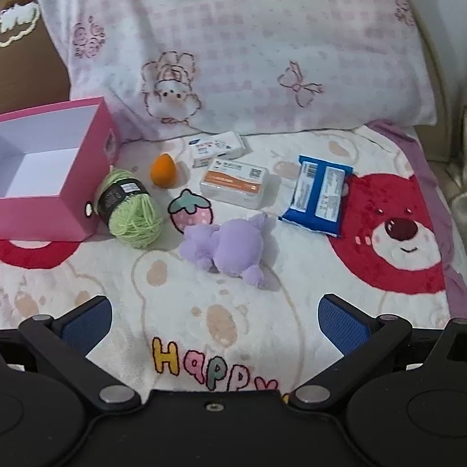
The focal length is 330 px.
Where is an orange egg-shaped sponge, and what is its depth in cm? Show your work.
Position in the image: (163, 169)
Edges: (163, 153), (163, 187)
Size in the image = 187 − 153 = 34 px
Real size ≈ 5.2 cm
Depth = focal length × real size / size in the image = 330 × 5.2 / 34 = 50.5 cm
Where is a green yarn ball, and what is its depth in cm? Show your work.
Position in the image: (131, 211)
Edges: (106, 225), (149, 193)
Size in the image = √((149 − 106)² + (225 − 193)²) = 54 px
Real size ≈ 7.0 cm
Depth = focal length × real size / size in the image = 330 × 7.0 / 54 = 42.8 cm
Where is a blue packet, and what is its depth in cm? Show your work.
Position in the image: (318, 194)
Edges: (294, 190), (342, 201)
Size in the image = √((342 − 294)² + (201 − 190)²) = 49 px
Real size ≈ 6.8 cm
Depth = focal length × real size / size in the image = 330 × 6.8 / 49 = 45.8 cm
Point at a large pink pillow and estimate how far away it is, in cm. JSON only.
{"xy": [238, 27], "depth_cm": 45.7}
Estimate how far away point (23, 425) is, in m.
0.043
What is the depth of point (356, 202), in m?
0.439
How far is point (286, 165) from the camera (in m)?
0.496
